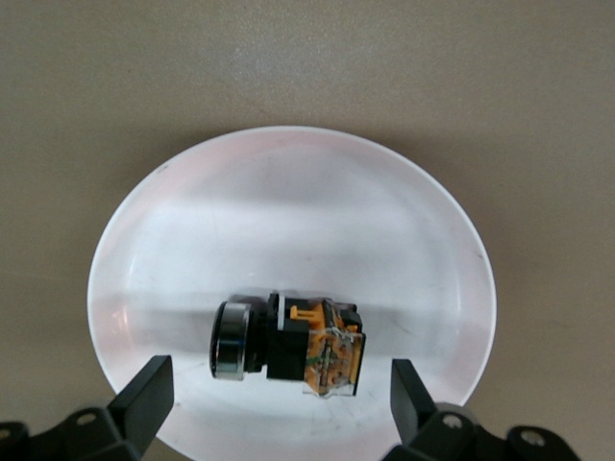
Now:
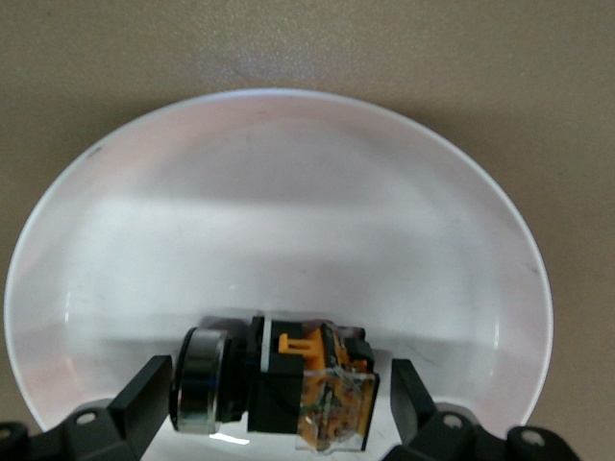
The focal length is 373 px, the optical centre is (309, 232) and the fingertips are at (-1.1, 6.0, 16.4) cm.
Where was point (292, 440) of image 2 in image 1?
[300, 386]
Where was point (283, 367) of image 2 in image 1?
[294, 327]
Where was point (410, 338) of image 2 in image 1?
[391, 311]
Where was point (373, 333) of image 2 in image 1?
[362, 307]
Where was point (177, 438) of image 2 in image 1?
[214, 385]
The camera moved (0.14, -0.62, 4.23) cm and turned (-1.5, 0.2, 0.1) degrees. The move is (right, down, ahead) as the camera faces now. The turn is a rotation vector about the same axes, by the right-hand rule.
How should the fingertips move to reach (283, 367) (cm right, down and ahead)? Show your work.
Match in image 1: (294, 327)
Lens distortion: small
Corrected for the turn = (294, 327) rotated by (1.5, -0.2, -0.1) degrees = (293, 317)
Disparity in y = 317 - 367 = -50 px
Pixels from centre = 317 - 232 = 85 px
Depth = (focal length * move down - pixels from centre * move ahead) / disparity = (373 * (-0.62) - 85 * 4.23) / (-50) = (-231.26 - 359.55) / (-50) = -590.81 / (-50) = 11.8 cm
Right of the camera = (x - centre x) * depth / focal length = (283 - 309) * 11.8 / 373 = -0.8 cm
Down from the camera = (y - centre y) * depth / focal length = (367 - 232) * 11.8 / 373 = 4.3 cm
Offset = (right, down, depth) - fingertips = (-0.8, 4.3, 11.8) - (-1.1, 6.0, 16.4) = (0.3, -1.7, -4.6) cm
Between the fingers? no
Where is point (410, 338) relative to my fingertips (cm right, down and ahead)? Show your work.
Match in image 1: (391, 311)
Lens distortion: small
Corrected for the turn = (391, 311) rotated by (1.5, -0.2, -0.1) degrees = (389, 301)
Disparity in y = 301 - 338 = -37 px
Pixels from centre = 301 - 232 = 69 px
Depth = (focal length * move down - pixels from centre * move ahead) / disparity = (373 * (-0.62) - 69 * 4.23) / (-37) = (-231.26 - 291.87) / (-37) = -523.13 / (-37) = 14.1 cm
Right of the camera = (x - centre x) * depth / focal length = (410 - 309) * 14.1 / 373 = 3.8 cm
Down from the camera = (y - centre y) * depth / focal length = (338 - 232) * 14.1 / 373 = 4.0 cm
Offset = (right, down, depth) - fingertips = (3.8, 4.0, 14.1) - (-1.1, 6.0, 16.4) = (4.9, -2.0, -2.3) cm
Between the fingers? no
